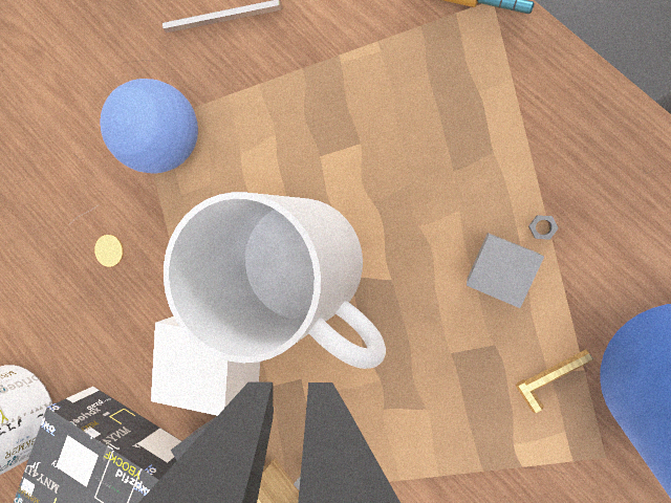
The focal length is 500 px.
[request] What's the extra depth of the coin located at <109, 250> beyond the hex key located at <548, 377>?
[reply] Approx. 77mm
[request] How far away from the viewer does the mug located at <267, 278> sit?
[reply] Approx. 324mm
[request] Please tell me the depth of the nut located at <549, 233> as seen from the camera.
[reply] Approx. 275mm
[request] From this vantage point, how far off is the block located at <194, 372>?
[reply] Approx. 292mm
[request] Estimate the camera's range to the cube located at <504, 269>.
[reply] Approx. 261mm
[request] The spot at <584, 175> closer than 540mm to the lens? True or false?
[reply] True
